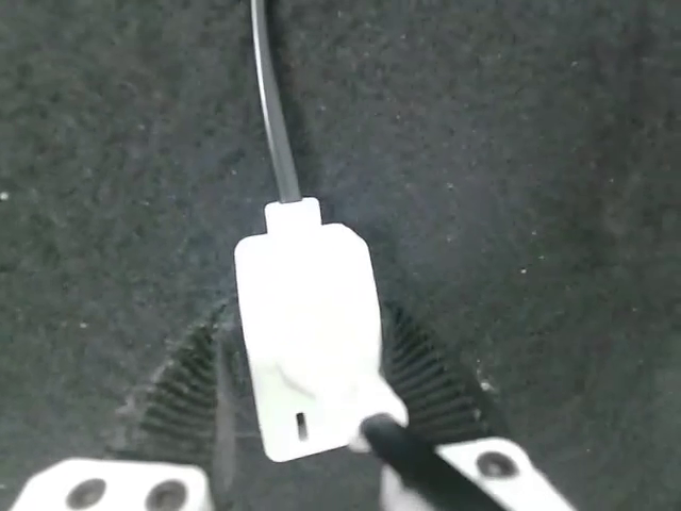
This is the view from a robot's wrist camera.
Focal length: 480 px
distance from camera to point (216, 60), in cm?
10.1
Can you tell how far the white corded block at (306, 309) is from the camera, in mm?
102
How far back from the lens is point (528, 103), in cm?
10.9
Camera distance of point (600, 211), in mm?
120
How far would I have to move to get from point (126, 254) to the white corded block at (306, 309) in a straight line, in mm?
46
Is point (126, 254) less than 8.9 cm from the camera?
nope
